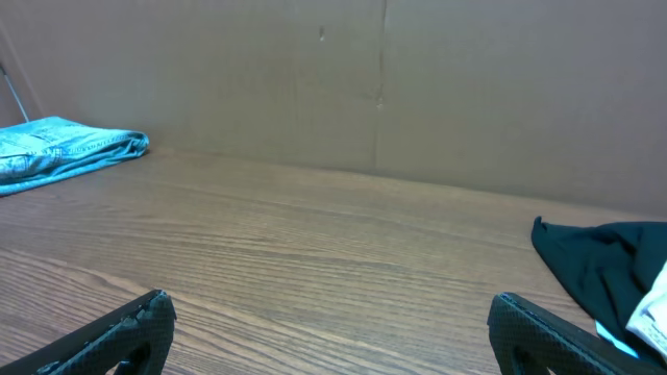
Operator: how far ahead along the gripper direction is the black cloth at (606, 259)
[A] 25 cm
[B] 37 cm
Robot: A
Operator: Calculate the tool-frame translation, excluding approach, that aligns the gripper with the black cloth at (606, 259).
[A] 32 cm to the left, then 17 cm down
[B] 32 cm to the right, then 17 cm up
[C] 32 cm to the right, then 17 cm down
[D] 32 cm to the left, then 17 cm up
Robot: C
